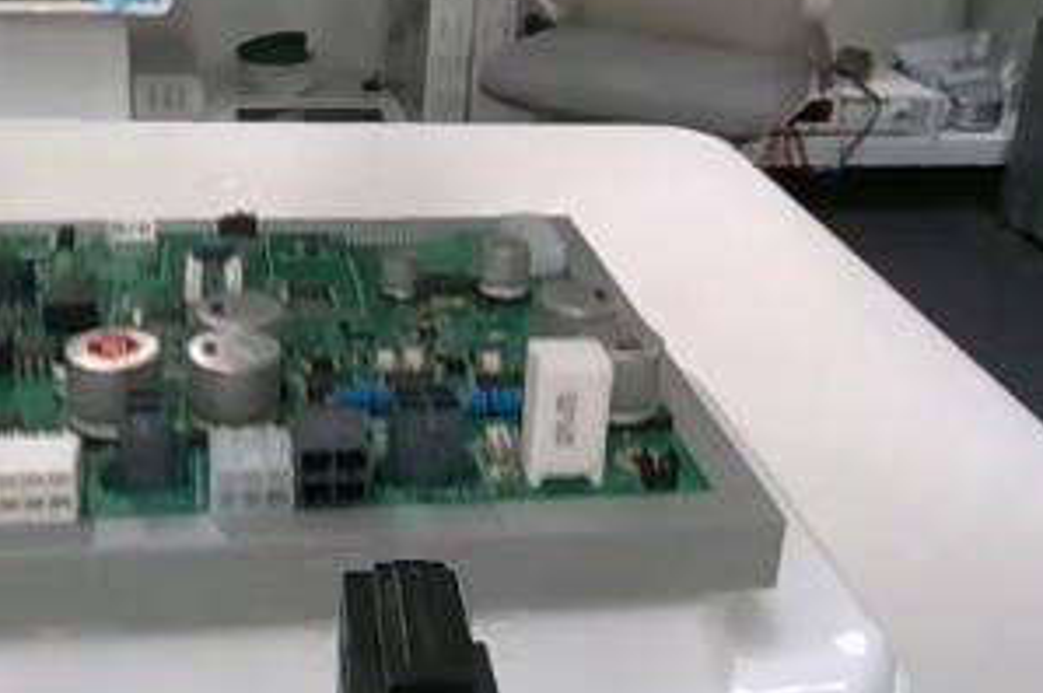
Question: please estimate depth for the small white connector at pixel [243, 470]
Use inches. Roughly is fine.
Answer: About 9 inches

